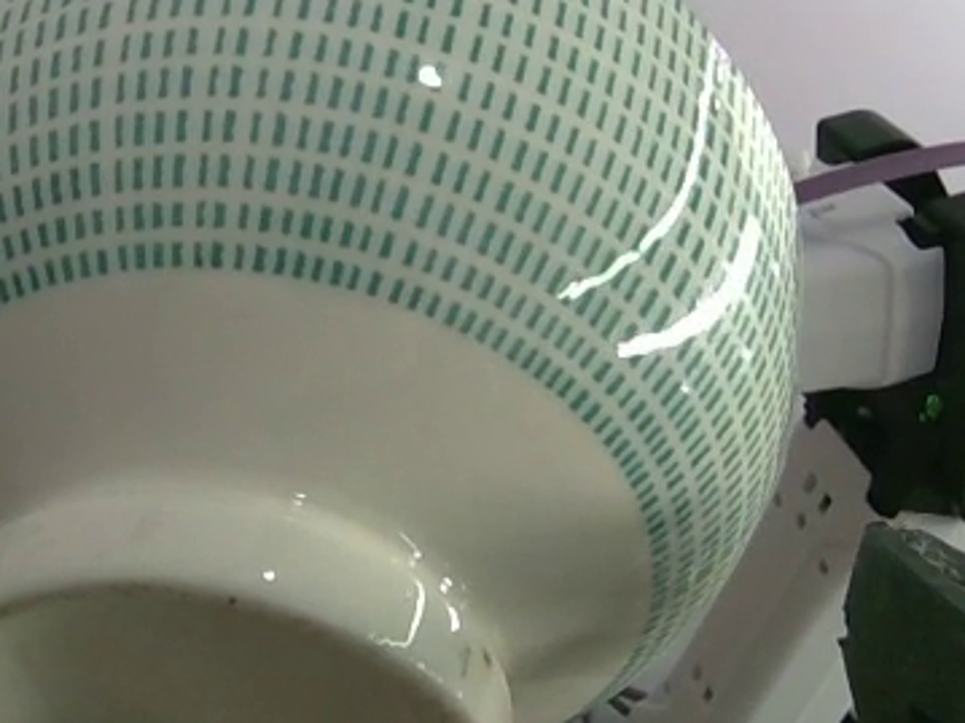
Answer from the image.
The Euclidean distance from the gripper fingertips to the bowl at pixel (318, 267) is 3.6 cm.
